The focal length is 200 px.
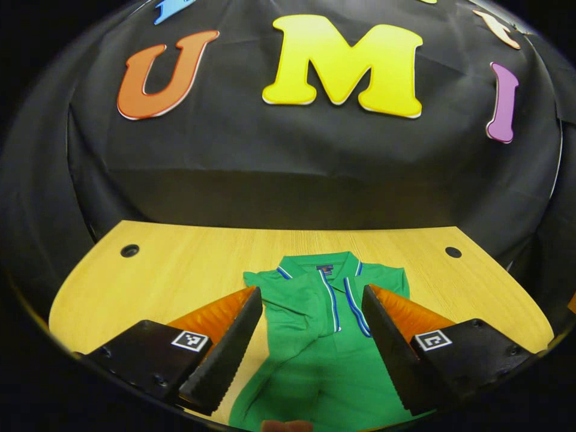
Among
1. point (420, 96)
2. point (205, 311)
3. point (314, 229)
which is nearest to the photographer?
point (205, 311)

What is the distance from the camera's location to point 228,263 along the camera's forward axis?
0.380 m

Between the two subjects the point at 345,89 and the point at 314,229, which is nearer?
the point at 345,89

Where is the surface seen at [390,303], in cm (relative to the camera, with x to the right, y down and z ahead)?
(6.8, 6.9, 10.4)

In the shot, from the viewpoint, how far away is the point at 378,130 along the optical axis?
12.60 inches

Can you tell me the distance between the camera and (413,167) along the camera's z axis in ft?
1.183

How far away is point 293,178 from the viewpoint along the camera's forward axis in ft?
1.263

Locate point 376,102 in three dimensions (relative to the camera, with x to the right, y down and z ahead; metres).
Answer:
(0.162, -0.256, 0.284)

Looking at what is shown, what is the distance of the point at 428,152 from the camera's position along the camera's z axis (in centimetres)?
33.7

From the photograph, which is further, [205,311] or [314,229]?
[314,229]

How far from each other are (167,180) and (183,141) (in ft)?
0.366

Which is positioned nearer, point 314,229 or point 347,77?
point 347,77

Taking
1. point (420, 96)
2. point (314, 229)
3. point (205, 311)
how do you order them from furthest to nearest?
point (314, 229) > point (420, 96) > point (205, 311)

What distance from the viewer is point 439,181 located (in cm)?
36.8

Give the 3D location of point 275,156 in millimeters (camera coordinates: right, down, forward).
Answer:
(-27, -129, 355)

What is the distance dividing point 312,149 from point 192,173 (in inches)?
10.09

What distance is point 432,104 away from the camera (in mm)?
268

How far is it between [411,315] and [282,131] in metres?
0.359

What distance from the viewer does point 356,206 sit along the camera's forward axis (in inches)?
17.11

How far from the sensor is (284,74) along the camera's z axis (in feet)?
0.883

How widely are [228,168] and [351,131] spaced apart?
25.7 cm

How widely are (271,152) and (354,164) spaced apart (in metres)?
0.170

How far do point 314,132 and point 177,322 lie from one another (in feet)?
1.204
